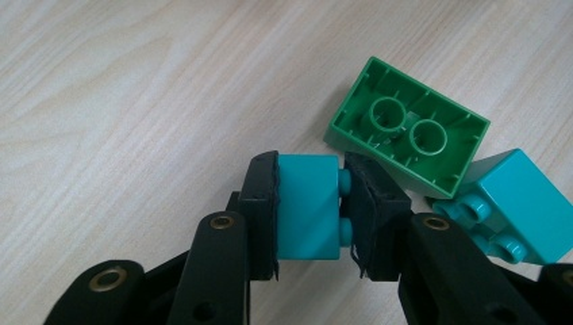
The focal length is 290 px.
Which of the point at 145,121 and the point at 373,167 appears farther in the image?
the point at 145,121

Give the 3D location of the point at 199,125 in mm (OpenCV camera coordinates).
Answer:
(-38, -16, 127)

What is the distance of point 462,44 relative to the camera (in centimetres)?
13.5

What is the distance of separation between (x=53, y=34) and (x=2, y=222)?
86 millimetres

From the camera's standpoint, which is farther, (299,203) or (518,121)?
(518,121)

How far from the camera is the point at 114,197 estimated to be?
12.1cm

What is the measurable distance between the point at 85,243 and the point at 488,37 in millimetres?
199

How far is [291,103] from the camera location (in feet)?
0.424

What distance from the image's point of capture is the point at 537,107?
12.9 cm

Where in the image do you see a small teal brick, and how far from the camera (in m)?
[307, 206], 0.086 m

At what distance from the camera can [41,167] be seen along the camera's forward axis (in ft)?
0.406

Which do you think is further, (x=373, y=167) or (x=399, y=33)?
(x=399, y=33)

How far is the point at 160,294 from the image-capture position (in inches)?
2.58

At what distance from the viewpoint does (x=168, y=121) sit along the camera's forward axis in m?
0.128

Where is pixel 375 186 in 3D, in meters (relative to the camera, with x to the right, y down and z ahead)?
(0.023, 0.006, 0.078)

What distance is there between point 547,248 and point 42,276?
0.178 metres

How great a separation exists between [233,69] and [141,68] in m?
0.042

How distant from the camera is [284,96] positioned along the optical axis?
0.426ft
